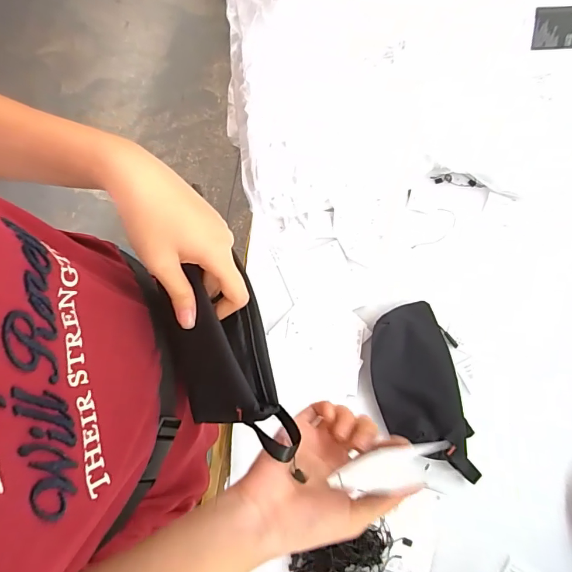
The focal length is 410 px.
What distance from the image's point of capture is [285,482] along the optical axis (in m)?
0.289

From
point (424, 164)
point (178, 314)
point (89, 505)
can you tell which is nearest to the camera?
point (89, 505)

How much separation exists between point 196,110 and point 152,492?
4.847 ft

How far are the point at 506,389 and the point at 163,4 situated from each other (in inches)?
74.93

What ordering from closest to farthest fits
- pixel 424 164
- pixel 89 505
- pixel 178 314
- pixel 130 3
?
pixel 89 505, pixel 178 314, pixel 424 164, pixel 130 3

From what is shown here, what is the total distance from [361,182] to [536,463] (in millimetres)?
424

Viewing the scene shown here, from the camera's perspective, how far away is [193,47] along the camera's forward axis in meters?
1.590

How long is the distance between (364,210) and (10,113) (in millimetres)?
424

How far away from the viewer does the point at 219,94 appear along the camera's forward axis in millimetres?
1531

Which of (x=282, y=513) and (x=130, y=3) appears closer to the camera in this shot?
(x=282, y=513)

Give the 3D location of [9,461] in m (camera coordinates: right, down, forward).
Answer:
(-0.122, 0.078, 0.181)

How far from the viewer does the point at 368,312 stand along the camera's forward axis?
21.94 inches

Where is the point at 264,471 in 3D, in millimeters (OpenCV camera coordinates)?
(-16, 132, 293)

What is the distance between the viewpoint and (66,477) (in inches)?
8.06

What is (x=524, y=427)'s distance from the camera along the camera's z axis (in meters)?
0.518

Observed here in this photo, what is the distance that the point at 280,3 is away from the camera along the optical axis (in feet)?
2.044

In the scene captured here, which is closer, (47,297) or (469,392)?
(47,297)

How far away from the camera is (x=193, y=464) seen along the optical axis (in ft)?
1.255

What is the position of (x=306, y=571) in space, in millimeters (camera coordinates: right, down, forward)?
(24, 333, 479)

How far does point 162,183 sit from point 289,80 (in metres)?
0.419

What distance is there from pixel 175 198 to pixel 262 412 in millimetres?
166

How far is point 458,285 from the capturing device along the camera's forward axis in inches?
22.47

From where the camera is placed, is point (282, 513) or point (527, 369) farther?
point (527, 369)
